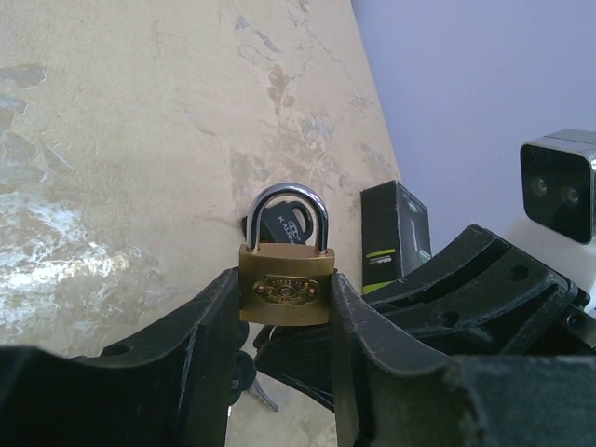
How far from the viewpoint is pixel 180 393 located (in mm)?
74

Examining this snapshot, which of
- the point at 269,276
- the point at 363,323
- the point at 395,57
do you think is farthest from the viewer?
the point at 395,57

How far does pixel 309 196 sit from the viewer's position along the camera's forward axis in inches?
5.42

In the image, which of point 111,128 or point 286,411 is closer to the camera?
point 111,128

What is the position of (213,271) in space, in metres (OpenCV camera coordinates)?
(-0.071, 0.035, 0.285)

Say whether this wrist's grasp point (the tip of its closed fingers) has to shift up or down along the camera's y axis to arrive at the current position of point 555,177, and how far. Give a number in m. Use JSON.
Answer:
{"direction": "up", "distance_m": 0.046}

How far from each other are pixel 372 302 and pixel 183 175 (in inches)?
7.48

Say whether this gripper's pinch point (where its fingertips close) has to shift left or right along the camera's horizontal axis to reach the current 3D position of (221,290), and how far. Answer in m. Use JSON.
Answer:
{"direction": "left", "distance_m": 0.020}

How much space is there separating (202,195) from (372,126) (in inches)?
15.27

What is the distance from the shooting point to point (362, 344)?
0.082 m

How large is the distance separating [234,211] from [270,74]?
0.188m

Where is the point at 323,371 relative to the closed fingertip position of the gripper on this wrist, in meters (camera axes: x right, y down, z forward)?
(0.017, 0.037, 0.006)

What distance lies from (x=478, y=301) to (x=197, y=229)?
0.684 ft

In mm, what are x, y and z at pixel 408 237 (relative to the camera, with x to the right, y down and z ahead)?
(132, 15, 461)

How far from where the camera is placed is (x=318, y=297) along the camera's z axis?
14.2 centimetres

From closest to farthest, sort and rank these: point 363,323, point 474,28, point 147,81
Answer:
point 363,323
point 147,81
point 474,28

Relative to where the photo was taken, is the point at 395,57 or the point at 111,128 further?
the point at 395,57

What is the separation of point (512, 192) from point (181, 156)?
52.8cm

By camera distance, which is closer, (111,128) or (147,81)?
(111,128)

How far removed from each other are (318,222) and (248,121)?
253 mm

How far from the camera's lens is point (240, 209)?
0.324 meters

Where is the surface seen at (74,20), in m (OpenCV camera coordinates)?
(-0.159, -0.143, 0.249)

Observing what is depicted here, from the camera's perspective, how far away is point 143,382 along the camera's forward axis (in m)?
0.057

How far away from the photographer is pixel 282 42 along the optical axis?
0.451 m

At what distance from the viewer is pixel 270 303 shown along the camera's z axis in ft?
0.473

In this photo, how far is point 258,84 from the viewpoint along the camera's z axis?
0.391 m

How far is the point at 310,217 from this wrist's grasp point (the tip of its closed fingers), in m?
0.234
